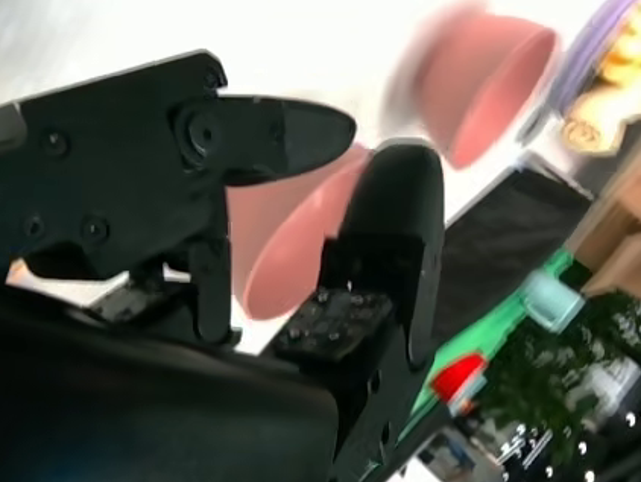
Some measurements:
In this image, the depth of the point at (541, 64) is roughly 0.427 meters.
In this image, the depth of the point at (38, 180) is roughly 0.074 meters.
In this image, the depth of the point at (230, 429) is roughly 0.073 meters.
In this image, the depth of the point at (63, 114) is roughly 0.076 meters.
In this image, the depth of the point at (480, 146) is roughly 0.457 meters.
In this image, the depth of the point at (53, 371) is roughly 0.061 meters.
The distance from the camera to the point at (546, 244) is 1.024 meters.
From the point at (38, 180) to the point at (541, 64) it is 0.421 meters.
